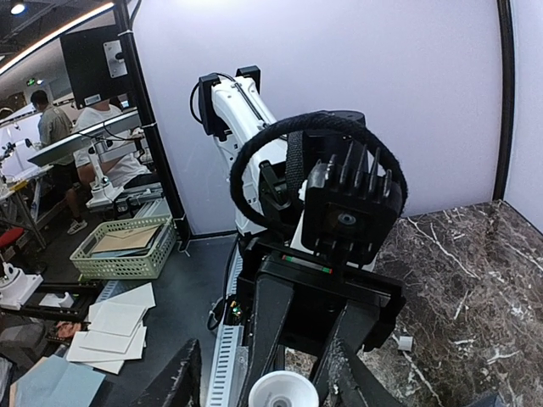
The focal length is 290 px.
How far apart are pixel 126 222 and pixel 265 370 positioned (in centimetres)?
85.6

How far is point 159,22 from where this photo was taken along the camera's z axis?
1.898 ft

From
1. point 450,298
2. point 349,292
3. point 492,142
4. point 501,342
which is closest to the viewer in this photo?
point 349,292

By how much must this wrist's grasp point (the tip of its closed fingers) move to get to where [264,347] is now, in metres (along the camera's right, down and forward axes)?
(0.000, 0.015, 0.032)

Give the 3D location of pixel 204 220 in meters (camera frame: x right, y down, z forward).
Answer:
(-0.171, 0.048, 0.836)

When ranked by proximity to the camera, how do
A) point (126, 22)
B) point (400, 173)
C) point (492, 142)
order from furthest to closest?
1. point (492, 142)
2. point (126, 22)
3. point (400, 173)

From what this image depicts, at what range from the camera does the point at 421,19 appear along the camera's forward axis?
0.55m

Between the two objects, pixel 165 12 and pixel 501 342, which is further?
pixel 165 12

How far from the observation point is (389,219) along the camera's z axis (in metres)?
0.10

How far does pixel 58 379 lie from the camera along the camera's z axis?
417mm

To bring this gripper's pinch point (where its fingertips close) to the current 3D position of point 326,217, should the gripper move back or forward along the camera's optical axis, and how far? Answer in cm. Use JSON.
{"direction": "forward", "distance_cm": 2.0}

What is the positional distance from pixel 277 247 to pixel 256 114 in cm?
22.8

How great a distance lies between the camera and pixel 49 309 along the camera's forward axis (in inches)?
23.90

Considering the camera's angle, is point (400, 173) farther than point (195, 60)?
No

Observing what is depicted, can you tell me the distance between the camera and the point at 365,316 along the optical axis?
136 mm

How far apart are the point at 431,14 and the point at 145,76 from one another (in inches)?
29.21

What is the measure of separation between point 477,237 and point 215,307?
0.65 meters

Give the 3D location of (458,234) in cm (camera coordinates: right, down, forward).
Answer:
(49.9, 7.7, 62.8)

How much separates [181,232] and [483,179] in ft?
3.13

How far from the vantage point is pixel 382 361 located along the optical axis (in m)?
0.40

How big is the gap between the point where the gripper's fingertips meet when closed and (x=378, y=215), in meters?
0.06

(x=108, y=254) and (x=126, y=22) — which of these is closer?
(x=126, y=22)

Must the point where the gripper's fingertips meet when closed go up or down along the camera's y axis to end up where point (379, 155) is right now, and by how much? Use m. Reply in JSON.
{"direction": "up", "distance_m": 0.070}

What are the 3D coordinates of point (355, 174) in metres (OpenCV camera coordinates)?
(0.032, -0.011, 0.099)

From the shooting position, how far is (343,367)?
0.08 meters

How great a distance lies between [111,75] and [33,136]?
347.3 centimetres

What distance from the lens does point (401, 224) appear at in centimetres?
72.3
